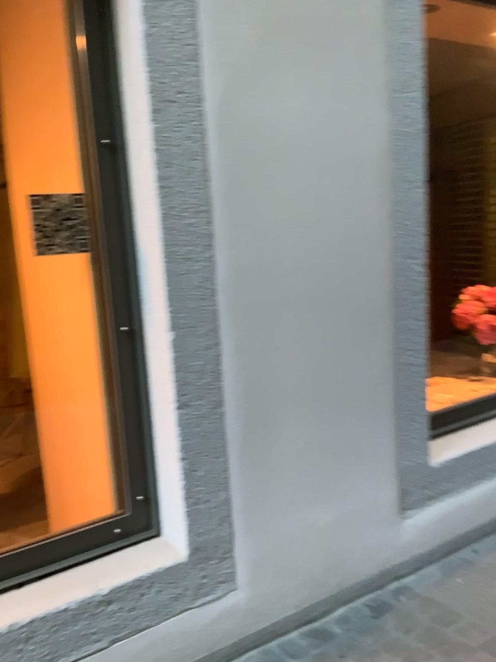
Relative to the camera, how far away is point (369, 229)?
6.70 ft

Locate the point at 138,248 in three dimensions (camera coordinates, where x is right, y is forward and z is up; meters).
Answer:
(-0.28, 1.69, 0.21)

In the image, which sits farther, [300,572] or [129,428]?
[300,572]

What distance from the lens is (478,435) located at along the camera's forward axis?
2595 millimetres

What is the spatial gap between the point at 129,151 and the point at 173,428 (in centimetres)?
71

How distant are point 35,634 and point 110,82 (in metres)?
1.35

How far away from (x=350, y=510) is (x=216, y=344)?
755mm

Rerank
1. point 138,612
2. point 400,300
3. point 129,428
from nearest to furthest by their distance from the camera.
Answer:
point 138,612, point 129,428, point 400,300

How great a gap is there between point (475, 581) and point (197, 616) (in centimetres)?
100

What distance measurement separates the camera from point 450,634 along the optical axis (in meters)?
1.95

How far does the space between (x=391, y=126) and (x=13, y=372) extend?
3.49 meters

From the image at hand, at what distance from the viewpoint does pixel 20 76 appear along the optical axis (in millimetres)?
4411

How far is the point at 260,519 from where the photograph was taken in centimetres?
190

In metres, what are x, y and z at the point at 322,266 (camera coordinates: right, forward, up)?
(0.22, 1.94, 0.19)

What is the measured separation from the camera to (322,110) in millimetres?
1886

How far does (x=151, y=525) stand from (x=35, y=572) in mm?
326

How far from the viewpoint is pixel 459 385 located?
2884mm

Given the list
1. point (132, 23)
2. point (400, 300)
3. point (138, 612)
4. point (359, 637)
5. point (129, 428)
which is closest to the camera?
point (132, 23)

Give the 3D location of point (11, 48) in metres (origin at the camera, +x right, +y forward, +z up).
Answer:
(-1.55, 4.37, 1.84)

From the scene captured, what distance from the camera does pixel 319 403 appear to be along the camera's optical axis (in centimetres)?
198

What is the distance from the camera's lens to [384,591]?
7.18 ft

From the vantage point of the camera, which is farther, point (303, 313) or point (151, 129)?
point (303, 313)
